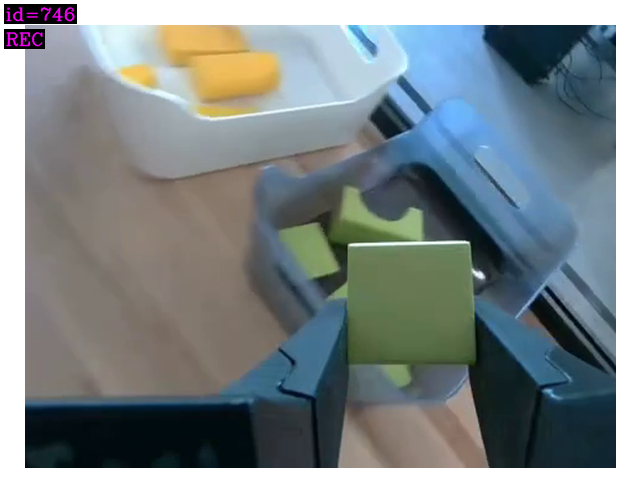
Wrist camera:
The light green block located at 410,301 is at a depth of 95 millimeters.
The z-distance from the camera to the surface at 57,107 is 269 millimeters.
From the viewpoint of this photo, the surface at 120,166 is 262 millimeters away.
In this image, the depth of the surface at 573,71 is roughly 2518 millimeters.
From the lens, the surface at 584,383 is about 58 millimeters away.
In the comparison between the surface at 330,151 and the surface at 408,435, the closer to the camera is the surface at 408,435.
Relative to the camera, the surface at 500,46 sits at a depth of 2332 millimeters.
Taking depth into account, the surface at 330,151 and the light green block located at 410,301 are 252 millimeters apart.
